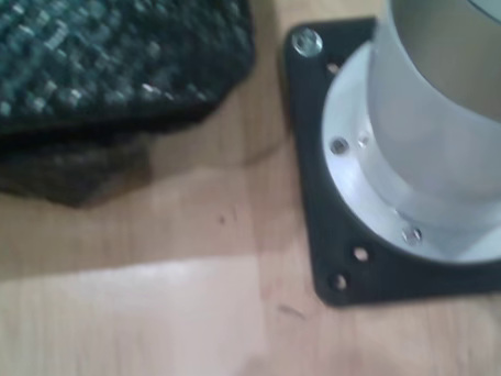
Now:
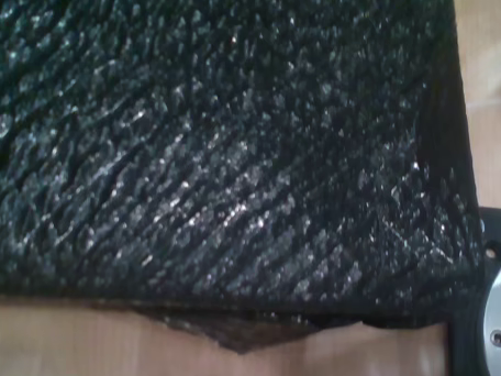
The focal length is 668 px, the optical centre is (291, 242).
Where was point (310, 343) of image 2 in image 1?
[155, 191]
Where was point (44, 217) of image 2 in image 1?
out of view
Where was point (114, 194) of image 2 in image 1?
out of view
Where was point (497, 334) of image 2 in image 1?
[335, 142]
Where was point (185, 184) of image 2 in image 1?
out of view
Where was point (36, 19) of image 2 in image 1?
out of view
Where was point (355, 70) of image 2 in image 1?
out of view
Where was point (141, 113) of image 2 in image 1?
out of view
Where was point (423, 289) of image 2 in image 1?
[184, 81]
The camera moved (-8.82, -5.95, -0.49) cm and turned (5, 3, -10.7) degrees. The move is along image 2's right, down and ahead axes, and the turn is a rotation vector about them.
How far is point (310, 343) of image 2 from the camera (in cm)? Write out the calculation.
In image 1: (155, 191)
Lens distortion: small
Without the rotation = (155, 191) rotated by (-5, -3, 10.7) degrees = (126, 221)
Shift in x = 126 - 310 = -184 px
Pixels from centre = 126 - 291 = -165 px
Depth = (focal length * move right - pixels from centre * move ahead) / shift = (668 * (-8.82) - (-165) * (-0.49)) / (-184) = (-5891.76 - 80.85) / (-184) = -5972.61 / (-184) = 32.5 cm
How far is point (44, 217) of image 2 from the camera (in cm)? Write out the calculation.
In image 1: out of view, so can't triangulate
Depth by eye ~ 23.1 cm
